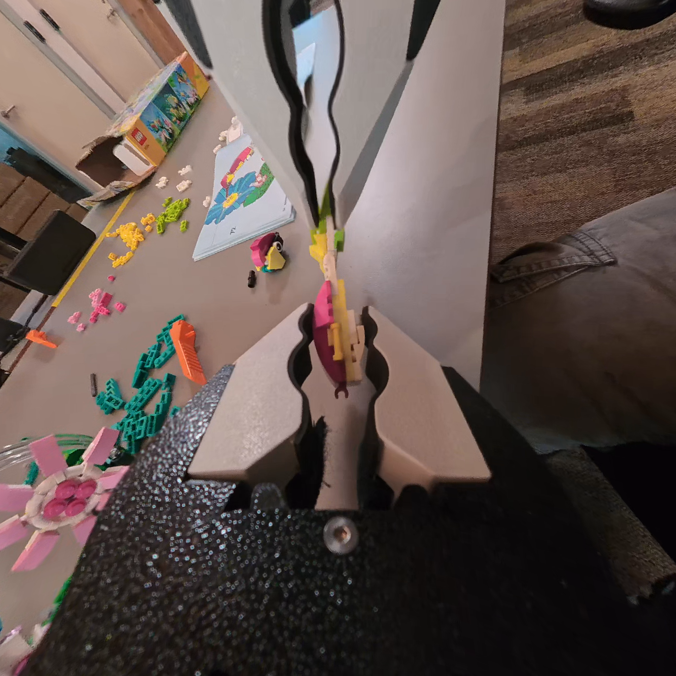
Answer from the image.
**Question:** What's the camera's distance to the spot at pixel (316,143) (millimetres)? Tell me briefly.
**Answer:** The depth of the spot at pixel (316,143) is 299 millimetres.

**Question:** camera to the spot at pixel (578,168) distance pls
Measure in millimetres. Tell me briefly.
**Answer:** The spot at pixel (578,168) is at a depth of 910 millimetres.

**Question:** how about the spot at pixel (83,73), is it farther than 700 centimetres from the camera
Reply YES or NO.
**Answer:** NO

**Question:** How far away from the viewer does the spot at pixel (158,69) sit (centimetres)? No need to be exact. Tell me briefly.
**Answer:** The estimated depth of the spot at pixel (158,69) from the camera is 383 centimetres.

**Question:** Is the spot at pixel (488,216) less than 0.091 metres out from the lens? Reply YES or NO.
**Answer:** NO

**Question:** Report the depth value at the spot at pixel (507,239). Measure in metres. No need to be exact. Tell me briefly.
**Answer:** The depth of the spot at pixel (507,239) is 0.92 metres.

